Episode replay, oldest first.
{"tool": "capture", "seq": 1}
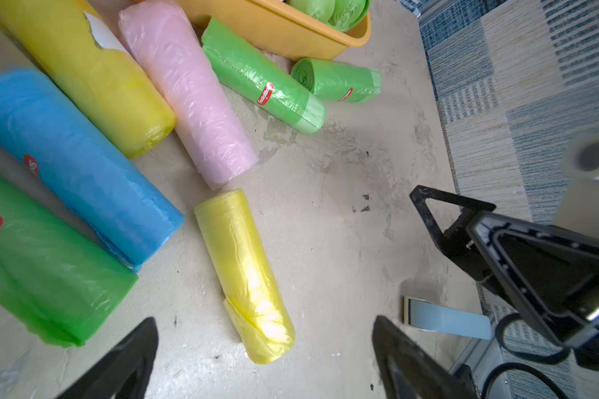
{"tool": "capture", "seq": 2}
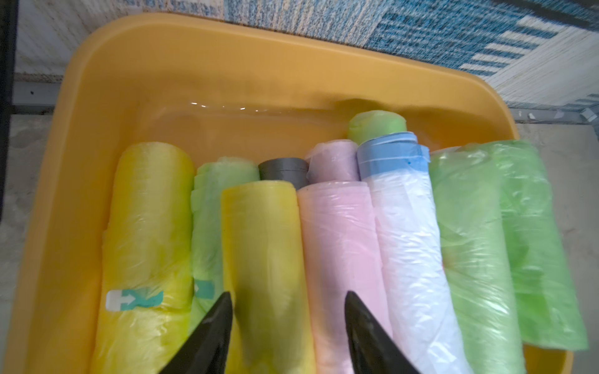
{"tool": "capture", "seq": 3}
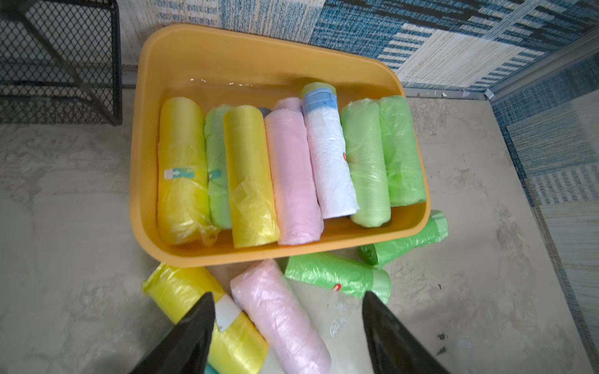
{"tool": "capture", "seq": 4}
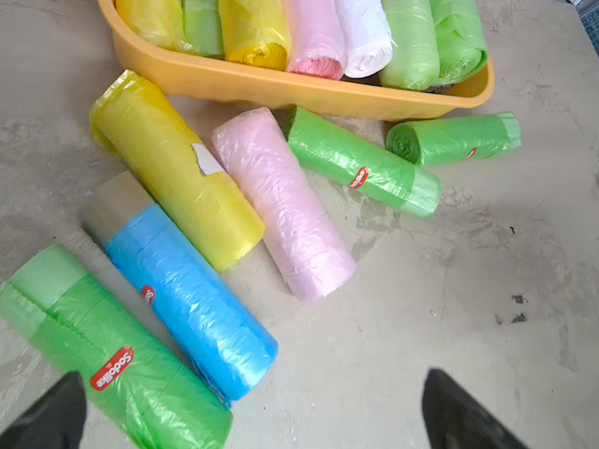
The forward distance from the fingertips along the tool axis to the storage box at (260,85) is 8 inches.
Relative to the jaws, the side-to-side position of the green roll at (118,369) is 3 inches to the left.
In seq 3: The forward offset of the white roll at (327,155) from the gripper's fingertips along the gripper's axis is 6 inches.
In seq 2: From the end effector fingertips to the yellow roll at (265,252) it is 1 inch.
